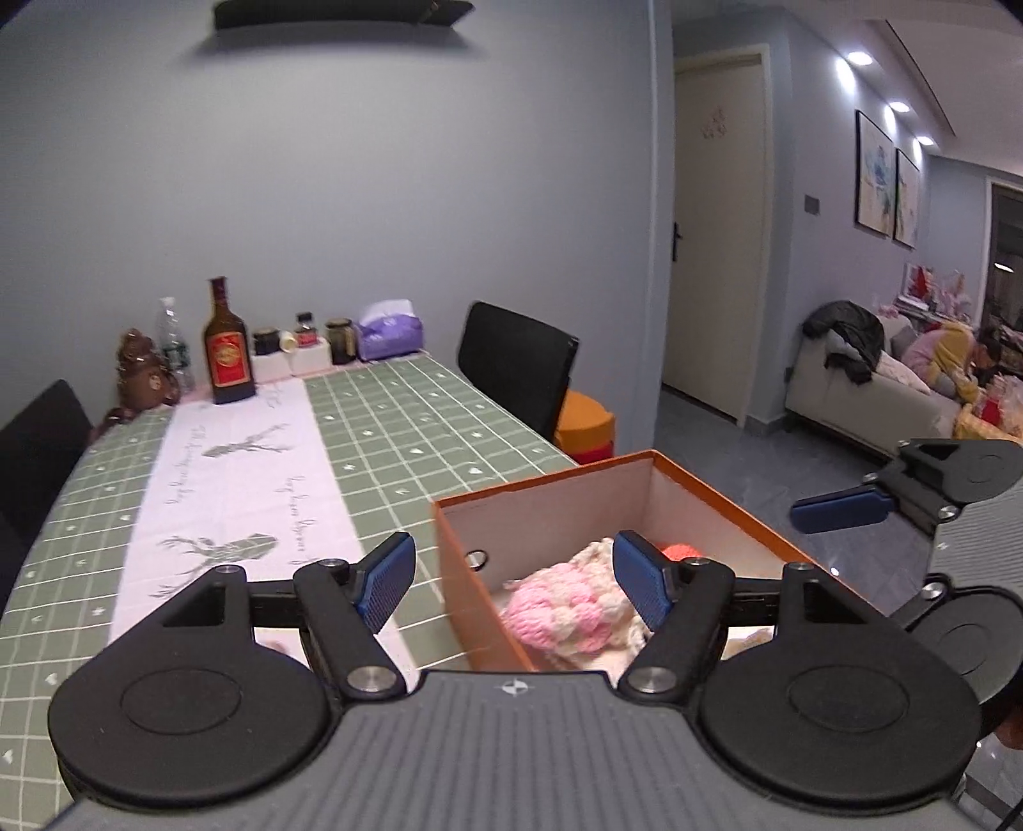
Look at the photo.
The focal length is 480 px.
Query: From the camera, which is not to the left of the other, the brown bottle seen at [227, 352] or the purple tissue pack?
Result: The purple tissue pack
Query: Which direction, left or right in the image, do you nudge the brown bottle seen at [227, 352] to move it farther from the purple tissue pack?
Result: Left
